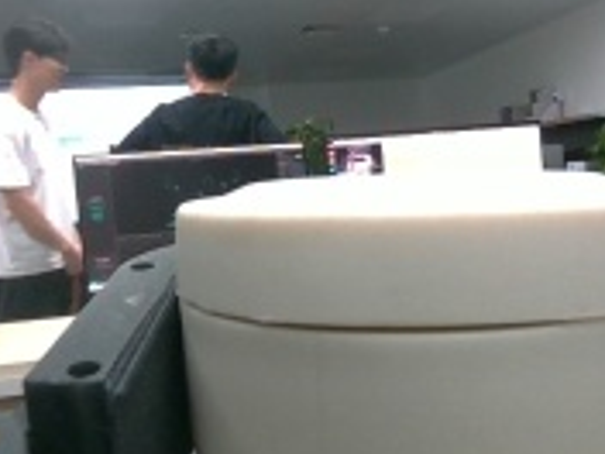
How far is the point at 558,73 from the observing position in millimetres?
5432

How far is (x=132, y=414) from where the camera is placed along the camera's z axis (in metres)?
0.072

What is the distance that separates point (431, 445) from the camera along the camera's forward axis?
0.203 feet

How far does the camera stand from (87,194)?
5.870ft

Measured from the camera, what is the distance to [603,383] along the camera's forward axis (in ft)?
0.212

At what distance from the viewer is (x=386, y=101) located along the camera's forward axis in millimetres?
6062

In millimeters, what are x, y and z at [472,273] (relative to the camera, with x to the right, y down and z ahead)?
(14, 4, 60)

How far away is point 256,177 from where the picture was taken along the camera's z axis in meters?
1.909

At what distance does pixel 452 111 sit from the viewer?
6.137 meters

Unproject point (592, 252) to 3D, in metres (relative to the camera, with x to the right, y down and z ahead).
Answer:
(0.025, 0.002, 0.063)

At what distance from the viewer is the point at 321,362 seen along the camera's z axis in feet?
0.209

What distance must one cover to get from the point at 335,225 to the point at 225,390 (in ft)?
0.069

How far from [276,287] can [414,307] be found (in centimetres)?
1.2

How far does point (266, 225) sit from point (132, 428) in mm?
25

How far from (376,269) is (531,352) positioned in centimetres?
1.5

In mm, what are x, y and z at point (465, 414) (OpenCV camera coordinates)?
(14, 16, 61)
